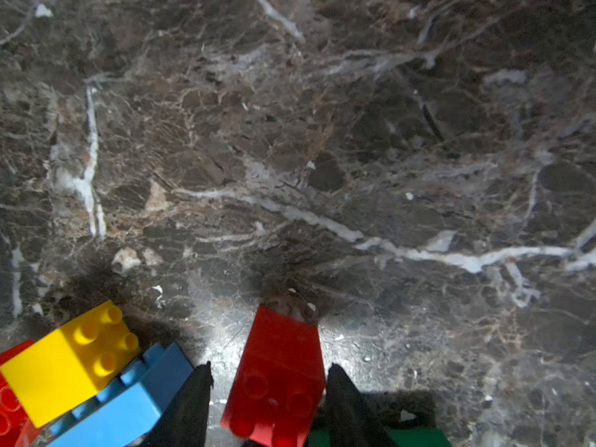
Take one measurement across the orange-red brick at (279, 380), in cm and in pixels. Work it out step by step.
Physical size ≈ 3.2 cm
Edges: (238, 367), (323, 395)
Size in the image = √((323 - 238)² + (395 - 367)²) = 89 px
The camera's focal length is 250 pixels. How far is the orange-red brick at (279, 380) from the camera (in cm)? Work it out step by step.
Depth = focal length × physical size / size in the image = 250 × 3.2 / 89 = 9.0 cm
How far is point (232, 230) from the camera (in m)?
0.126
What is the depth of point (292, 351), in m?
0.102
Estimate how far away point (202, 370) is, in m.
0.085
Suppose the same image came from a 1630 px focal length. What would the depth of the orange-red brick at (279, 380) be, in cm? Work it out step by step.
Depth = focal length × physical size / size in the image = 1630 × 3.2 / 89 = 58.6 cm
